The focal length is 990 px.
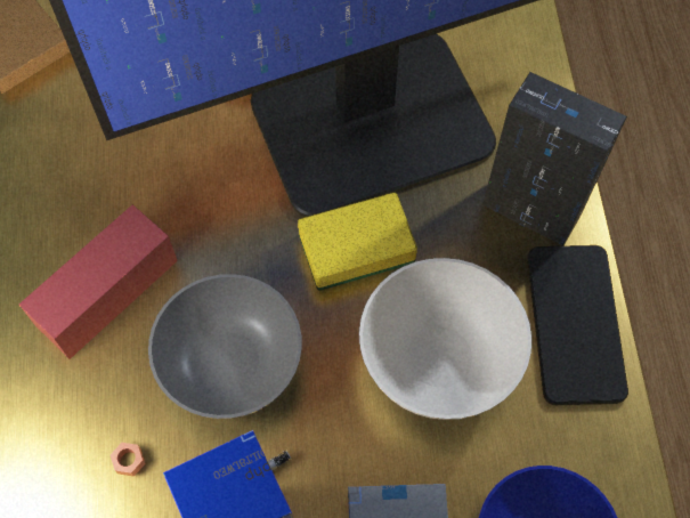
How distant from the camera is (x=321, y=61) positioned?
88.9 cm

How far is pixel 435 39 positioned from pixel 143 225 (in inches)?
14.84

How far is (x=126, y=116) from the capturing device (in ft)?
2.796

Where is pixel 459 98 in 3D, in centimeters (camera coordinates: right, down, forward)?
(11.8, -16.5, 102.5)

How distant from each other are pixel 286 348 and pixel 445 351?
0.147 metres

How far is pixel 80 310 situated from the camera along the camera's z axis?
875mm

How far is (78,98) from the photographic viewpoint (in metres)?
1.038

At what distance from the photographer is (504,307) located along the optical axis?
893 mm

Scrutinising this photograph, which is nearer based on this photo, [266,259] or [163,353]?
[163,353]

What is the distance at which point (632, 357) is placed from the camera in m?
0.914

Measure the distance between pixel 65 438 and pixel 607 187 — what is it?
1.425 metres

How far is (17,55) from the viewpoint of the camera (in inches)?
40.81

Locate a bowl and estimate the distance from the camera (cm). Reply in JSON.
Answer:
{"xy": [445, 338], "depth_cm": 91.8}

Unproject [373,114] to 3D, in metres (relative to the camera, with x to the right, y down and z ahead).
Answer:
(0.029, -0.148, 1.017)

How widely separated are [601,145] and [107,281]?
0.445 metres

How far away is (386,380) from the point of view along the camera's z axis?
878 millimetres
